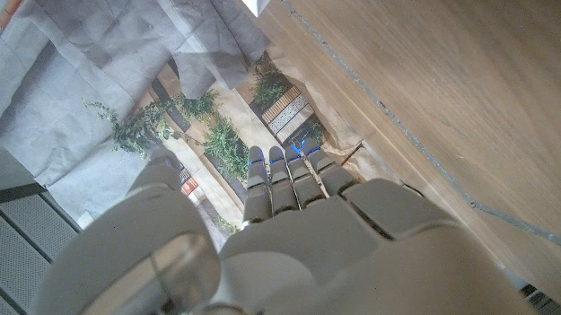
Q1. From the camera's viewpoint, is the spot at x=341, y=115 closer in than the spot at x=502, y=13?
Options: No | Yes
A1. No

Q2. From where this photo was taken, how far away is the spot at x=275, y=10?
Options: 16.2 centimeters | 49.1 centimeters | 34.0 centimeters | 23.5 centimeters
A2. 34.0 centimeters

Q3. Could you work out the distance between the spot at x=53, y=121 and the spot at x=387, y=55?
Options: 143.6 centimeters | 94.4 centimeters
A3. 94.4 centimeters

Q4. please estimate depth for the spot at x=387, y=55
Options: 9.5 centimeters | 4.8 centimeters | 18.9 centimeters | 37.6 centimeters
A4. 18.9 centimeters

Q5. Straight-line distance, the spot at x=275, y=10 to the spot at x=502, y=13?
Options: 31.4 centimeters | 146.5 centimeters | 67.8 centimeters
A5. 31.4 centimeters

Q6. I'd like the distance from the camera to the spot at x=478, y=167.
Options: 2.5 centimeters | 5.1 centimeters | 20.7 centimeters | 10.3 centimeters
A6. 20.7 centimeters

Q7. What depth would a depth sensor at the camera report for the spot at x=53, y=121?
Options: 37.5 centimeters | 64.0 centimeters | 12.8 centimeters | 21.9 centimeters
A7. 64.0 centimeters

Q8. Checking: how far is the spot at x=248, y=10 from my camera right now?
Options: 24.3 centimeters | 48.5 centimeters
A8. 48.5 centimeters

